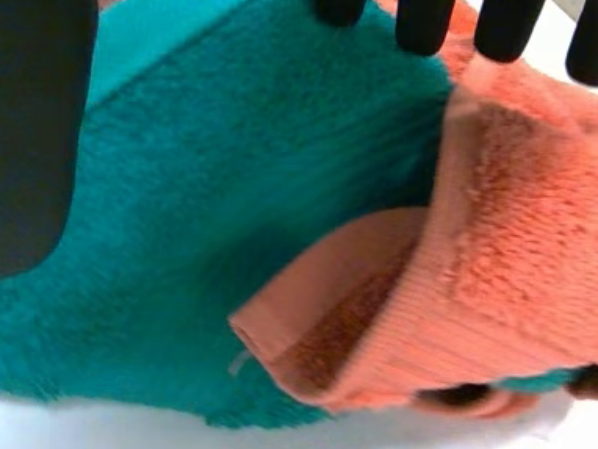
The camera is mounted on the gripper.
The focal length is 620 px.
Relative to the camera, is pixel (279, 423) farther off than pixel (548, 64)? no
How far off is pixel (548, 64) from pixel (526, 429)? 38.9 cm
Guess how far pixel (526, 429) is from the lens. 22.7 cm
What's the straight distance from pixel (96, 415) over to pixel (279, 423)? 5.3 cm
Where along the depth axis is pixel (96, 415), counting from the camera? 17.5 cm
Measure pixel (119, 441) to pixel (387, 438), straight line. 8.4 cm
